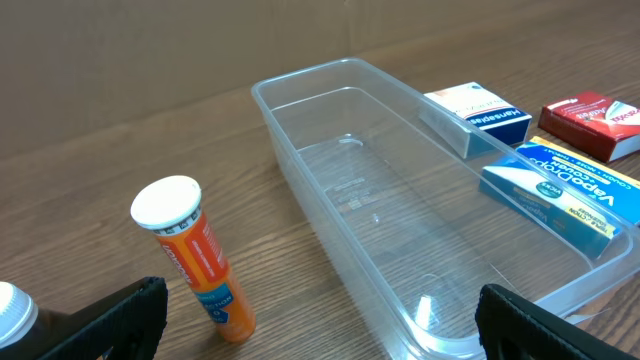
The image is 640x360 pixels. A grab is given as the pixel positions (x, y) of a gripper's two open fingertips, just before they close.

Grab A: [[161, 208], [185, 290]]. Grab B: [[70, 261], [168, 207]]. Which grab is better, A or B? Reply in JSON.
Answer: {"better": "A", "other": "slips"}

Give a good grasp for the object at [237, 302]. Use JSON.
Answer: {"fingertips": [[137, 264], [232, 210]]}

